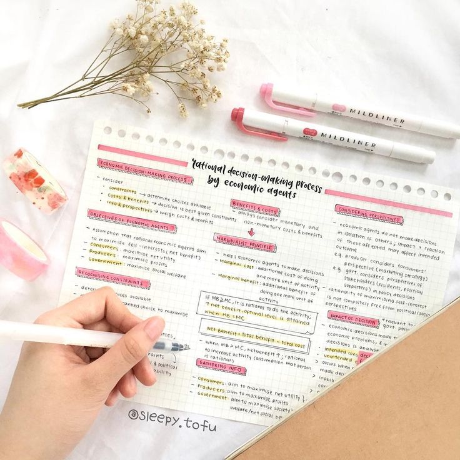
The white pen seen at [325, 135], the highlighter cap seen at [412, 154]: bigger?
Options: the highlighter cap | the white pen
the white pen
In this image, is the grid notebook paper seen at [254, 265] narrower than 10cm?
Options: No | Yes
No
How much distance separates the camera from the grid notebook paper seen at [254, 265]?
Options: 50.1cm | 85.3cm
50.1cm
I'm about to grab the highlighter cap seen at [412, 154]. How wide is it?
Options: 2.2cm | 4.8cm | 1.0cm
1.0cm
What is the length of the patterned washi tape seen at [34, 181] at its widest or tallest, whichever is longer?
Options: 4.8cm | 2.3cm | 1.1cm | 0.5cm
4.8cm
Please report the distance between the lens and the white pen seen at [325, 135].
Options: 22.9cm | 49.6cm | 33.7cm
49.6cm
